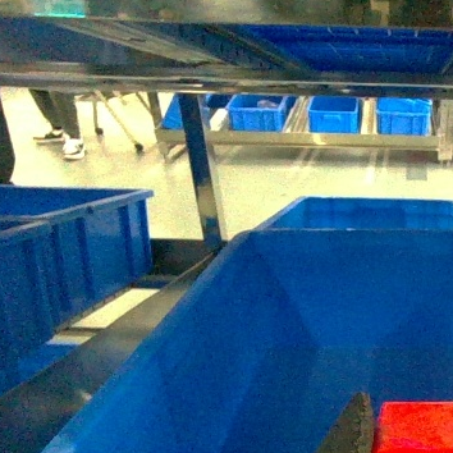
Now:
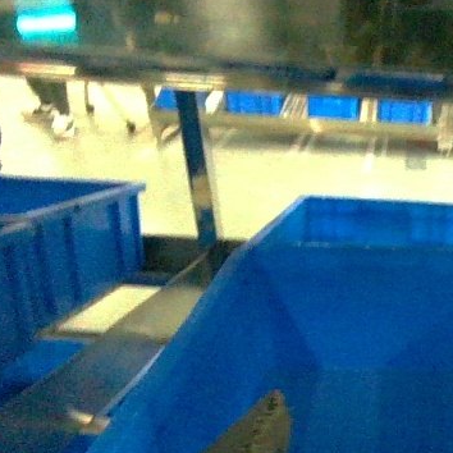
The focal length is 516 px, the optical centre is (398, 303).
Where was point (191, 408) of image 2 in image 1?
[194, 365]
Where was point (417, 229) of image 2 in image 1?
[411, 224]
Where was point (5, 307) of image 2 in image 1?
[24, 299]
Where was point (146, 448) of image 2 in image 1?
[154, 388]
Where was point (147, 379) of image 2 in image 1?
[154, 331]
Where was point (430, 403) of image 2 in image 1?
[421, 376]
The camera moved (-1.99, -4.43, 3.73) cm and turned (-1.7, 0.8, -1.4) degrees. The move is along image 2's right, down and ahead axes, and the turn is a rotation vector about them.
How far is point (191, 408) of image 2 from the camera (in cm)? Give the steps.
In image 1: (194, 365)
Lens distortion: small
Corrected for the turn = (194, 365) rotated by (1.7, -0.8, 1.4) degrees = (185, 345)
Shift in y = 345 - 408 = -63 px
Pixels from centre = 345 - 303 = 42 px
Depth = (focal length · move down - pixels from centre · move ahead) / shift = (516 · (-4.43) - 42 · 3.73) / (-63) = (-2285.88 - 156.66) / (-63) = -2442.54 / (-63) = 38.8 cm
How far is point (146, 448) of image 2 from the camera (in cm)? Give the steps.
In image 1: (154, 388)
Lens distortion: small
Corrected for the turn = (154, 388) rotated by (1.7, -0.8, 1.4) degrees = (144, 367)
Shift in y = 367 - 448 = -81 px
Pixels from centre = 367 - 303 = 64 px
Depth = (focal length · move down - pixels from centre · move ahead) / shift = (516 · (-4.43) - 64 · 3.73) / (-81) = (-2285.88 - 238.72) / (-81) = -2524.6 / (-81) = 31.2 cm
